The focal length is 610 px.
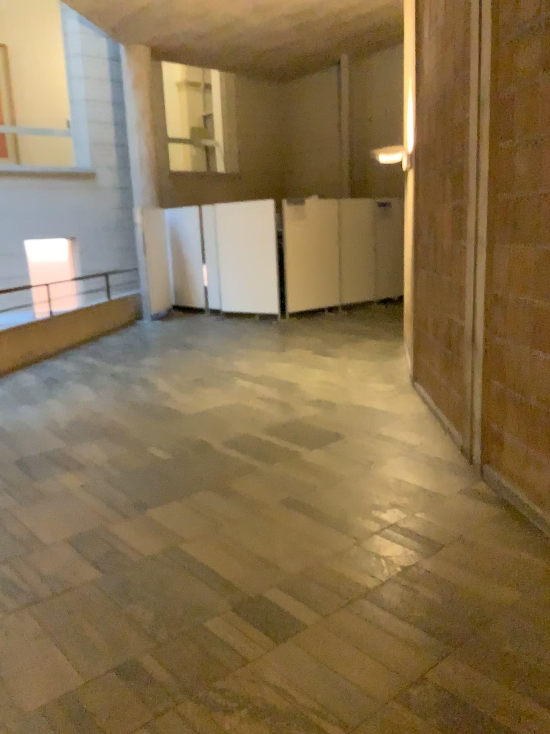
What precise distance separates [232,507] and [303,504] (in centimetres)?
38

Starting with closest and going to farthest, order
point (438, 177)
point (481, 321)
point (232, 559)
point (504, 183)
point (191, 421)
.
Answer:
point (232, 559) < point (504, 183) < point (481, 321) < point (438, 177) < point (191, 421)

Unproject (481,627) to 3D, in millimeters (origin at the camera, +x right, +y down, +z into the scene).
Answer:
(755, 978, 2236)

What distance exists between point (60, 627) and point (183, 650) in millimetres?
515

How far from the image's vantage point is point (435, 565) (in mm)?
2654

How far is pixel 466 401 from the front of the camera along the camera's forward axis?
371cm

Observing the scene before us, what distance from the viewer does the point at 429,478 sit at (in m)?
3.54

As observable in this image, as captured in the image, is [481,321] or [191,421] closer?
[481,321]

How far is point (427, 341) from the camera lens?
15.6 feet

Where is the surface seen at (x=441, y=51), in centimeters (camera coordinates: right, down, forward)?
(105, -192, 385)

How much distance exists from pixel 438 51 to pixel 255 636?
3586mm

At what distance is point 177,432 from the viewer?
4480 millimetres

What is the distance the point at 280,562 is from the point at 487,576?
0.87 metres

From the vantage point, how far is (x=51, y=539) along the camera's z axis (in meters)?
3.03

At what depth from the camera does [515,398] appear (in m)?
3.14

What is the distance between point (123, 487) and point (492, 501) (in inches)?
81.3

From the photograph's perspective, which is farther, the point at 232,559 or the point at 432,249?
the point at 432,249

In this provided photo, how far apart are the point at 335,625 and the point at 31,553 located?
59.1 inches

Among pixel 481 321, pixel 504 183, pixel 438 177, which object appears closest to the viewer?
pixel 504 183

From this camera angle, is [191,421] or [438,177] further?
[191,421]

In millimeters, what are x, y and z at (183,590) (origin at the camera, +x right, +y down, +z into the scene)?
(-375, 960, 2549)

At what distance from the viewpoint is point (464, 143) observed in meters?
3.57

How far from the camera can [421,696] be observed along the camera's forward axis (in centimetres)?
194
